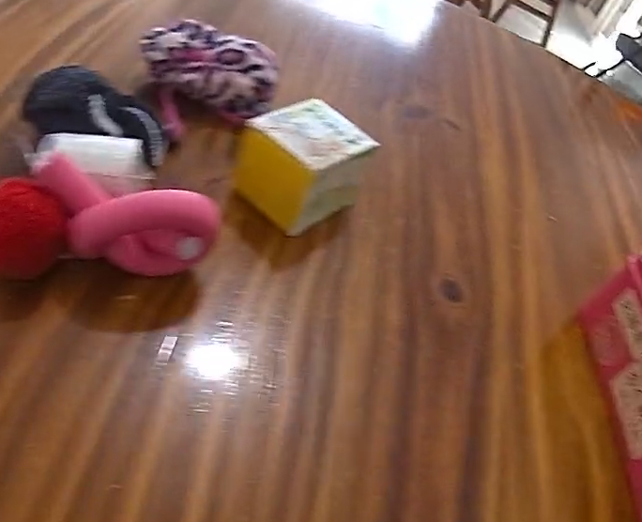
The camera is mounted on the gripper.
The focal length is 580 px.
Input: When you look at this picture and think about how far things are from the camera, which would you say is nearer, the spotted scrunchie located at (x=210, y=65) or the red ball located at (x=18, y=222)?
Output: red ball
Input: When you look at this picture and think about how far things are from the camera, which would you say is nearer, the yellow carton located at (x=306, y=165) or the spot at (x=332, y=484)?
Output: spot at (x=332, y=484)
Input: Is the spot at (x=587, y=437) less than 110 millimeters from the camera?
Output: No
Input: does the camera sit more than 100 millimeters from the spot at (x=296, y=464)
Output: Yes
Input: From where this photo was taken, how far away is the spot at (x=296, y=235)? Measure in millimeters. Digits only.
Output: 294
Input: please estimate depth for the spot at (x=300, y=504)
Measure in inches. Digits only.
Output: 7.9
